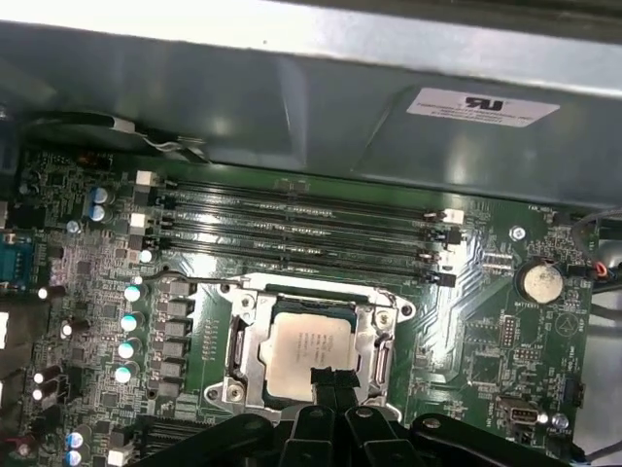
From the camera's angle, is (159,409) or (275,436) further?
(159,409)

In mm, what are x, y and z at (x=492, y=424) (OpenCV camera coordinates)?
(96, 99, 202)

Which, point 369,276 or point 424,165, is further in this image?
point 369,276

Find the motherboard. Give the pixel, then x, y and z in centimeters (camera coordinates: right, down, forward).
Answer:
(486,321), at (9.2, 4.4, 20.1)

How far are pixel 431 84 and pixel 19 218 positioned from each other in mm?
198

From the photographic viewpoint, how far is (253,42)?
5.0 cm

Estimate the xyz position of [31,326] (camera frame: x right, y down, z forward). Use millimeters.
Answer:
(-140, 44, 191)

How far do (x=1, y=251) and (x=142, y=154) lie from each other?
0.09m

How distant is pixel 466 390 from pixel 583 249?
9.7cm

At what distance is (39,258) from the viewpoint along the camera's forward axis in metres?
0.20

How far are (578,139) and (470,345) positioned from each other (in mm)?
131

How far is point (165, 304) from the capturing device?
20.1cm

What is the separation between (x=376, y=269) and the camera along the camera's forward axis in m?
0.20

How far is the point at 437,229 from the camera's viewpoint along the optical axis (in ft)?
0.64

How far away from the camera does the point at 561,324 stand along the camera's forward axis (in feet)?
0.66

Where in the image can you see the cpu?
(304,348)

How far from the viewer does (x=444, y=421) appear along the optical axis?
109 millimetres

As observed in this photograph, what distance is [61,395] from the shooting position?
192 mm

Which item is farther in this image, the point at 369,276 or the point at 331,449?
the point at 369,276
